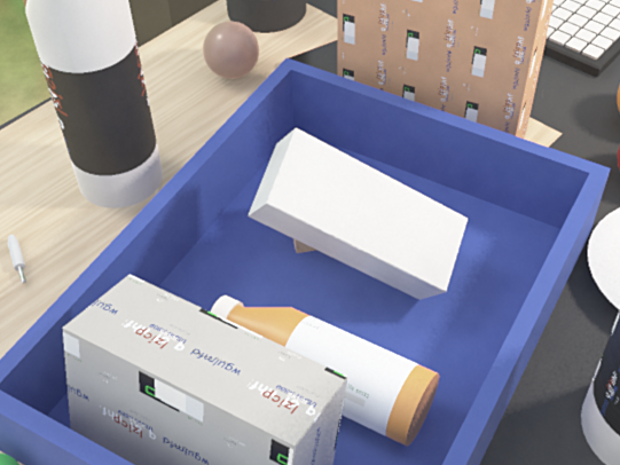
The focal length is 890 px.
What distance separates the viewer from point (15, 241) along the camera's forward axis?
75.4 centimetres

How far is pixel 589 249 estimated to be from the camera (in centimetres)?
72.2

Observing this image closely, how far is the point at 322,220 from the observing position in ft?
2.116

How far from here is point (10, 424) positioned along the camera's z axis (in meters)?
0.573

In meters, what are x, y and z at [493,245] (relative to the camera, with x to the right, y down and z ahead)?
(0.154, 0.011, 0.745)

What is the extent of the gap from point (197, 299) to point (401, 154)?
0.742 ft

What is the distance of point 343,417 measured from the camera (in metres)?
0.641

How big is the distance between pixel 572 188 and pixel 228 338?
322mm

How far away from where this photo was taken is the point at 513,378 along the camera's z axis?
0.614 meters

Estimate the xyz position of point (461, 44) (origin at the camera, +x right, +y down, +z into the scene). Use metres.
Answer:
(0.124, -0.154, 0.723)

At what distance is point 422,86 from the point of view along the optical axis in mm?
772

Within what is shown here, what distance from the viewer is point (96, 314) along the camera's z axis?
573 millimetres

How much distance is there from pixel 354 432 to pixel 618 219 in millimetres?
297

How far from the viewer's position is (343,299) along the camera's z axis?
0.712m

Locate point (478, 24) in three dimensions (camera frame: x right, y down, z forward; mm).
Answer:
(134, -165, 703)

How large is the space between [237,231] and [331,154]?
14.1 cm

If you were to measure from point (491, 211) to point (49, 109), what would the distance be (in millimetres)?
440
